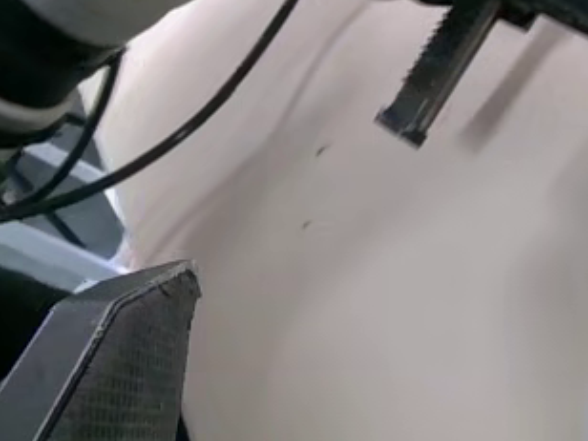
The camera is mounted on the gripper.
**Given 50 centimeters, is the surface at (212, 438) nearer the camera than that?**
yep

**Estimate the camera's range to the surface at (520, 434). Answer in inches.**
6.3 inches from the camera.

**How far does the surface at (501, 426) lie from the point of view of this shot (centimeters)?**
16.6 centimeters from the camera.

